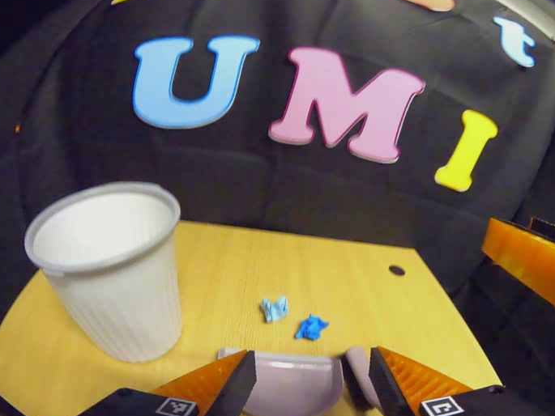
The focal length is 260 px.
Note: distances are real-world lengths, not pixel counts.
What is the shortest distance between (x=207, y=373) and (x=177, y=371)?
0.24 metres

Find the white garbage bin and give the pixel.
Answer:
(107, 269)

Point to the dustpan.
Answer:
[292,382]

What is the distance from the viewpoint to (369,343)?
35.6cm

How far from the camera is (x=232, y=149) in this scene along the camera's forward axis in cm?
53.6

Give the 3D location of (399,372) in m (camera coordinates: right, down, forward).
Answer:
(0.055, 0.086, 0.088)

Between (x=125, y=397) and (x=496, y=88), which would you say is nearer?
(x=125, y=397)

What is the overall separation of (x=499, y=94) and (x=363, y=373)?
2.599 feet

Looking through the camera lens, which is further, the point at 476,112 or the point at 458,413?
the point at 476,112

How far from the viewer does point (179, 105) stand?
0.48m

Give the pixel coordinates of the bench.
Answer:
(351, 273)

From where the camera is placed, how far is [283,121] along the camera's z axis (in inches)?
19.87

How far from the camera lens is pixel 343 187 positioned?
1.927 ft

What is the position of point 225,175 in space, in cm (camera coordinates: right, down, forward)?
(-11.6, -8.5, 56.9)

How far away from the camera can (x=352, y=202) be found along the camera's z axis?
609 millimetres

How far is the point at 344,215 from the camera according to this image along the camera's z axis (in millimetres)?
634

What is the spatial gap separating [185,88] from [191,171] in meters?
0.21

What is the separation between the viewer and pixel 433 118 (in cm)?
49.0

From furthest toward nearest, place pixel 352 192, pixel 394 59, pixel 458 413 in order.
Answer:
pixel 352 192
pixel 394 59
pixel 458 413

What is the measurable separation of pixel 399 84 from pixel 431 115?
11.6 cm
